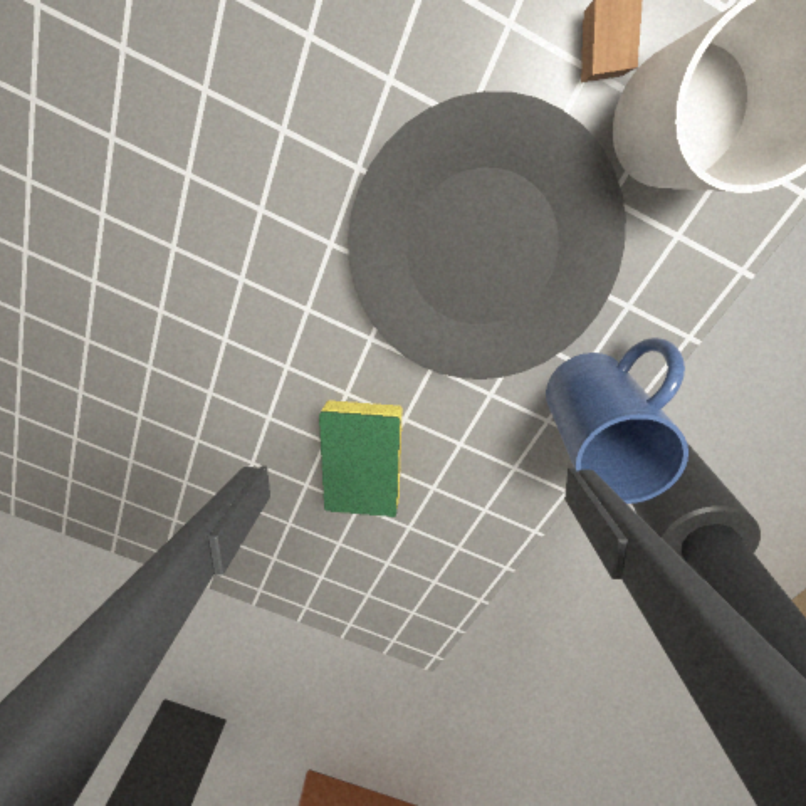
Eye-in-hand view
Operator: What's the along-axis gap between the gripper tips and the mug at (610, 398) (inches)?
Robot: ~6.5 inches
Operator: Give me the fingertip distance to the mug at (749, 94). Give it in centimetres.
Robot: ~34.0 centimetres
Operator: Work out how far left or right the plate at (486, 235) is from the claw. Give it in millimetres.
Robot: right 51 millimetres
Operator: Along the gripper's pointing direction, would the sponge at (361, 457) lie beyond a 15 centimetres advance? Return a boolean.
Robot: true
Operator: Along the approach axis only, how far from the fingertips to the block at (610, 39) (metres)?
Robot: ~0.194 metres
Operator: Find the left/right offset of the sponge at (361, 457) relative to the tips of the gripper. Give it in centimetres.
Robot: left 5.0 centimetres
